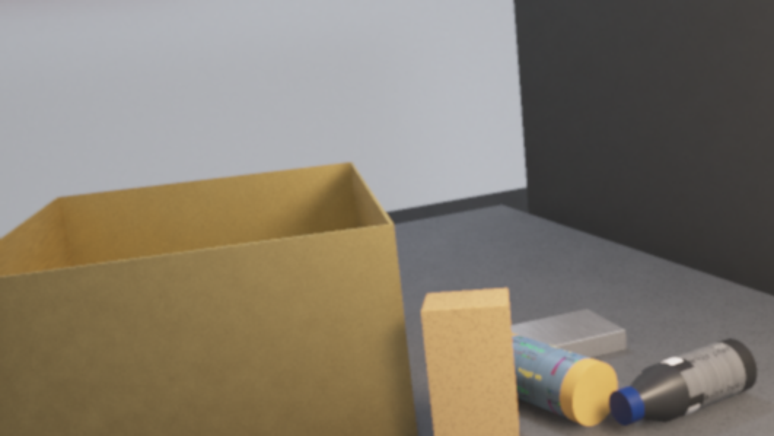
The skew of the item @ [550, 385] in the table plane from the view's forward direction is 32 deg.
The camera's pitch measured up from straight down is 78 deg.
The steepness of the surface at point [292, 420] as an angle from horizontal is 90 deg.
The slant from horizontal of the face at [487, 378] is 90 deg.
